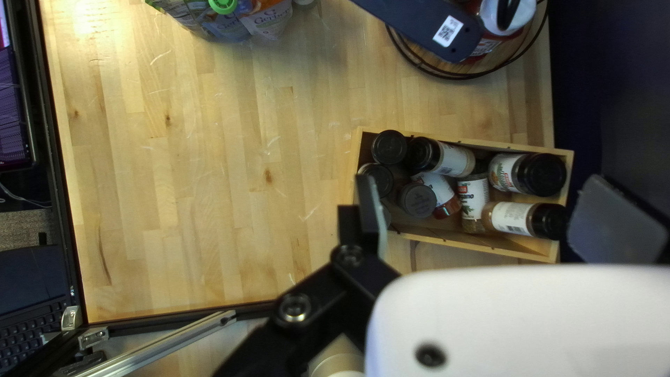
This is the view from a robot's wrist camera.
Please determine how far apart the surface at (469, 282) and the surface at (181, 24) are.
About 586 mm.
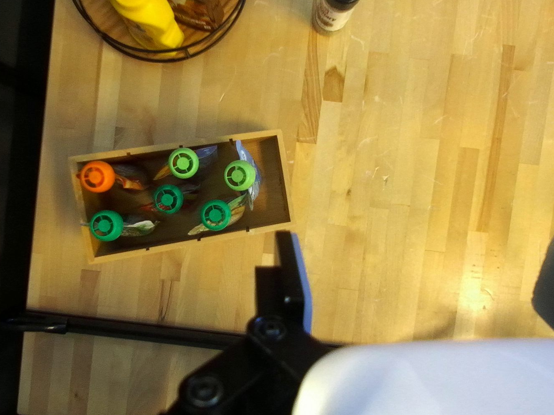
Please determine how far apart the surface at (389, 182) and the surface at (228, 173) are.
About 269 mm.
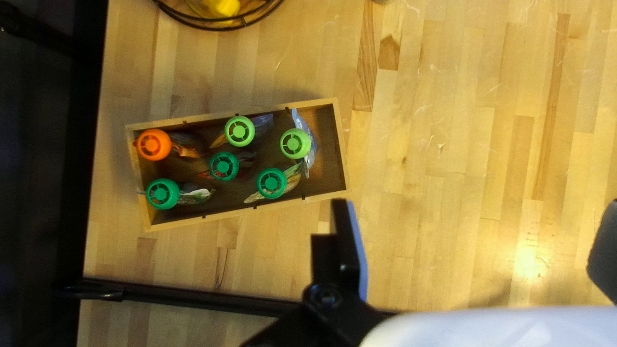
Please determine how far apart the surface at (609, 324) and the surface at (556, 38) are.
About 649 mm.
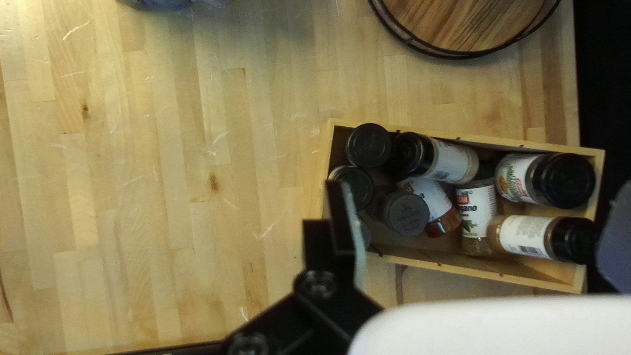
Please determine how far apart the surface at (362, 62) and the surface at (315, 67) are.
About 57 mm.
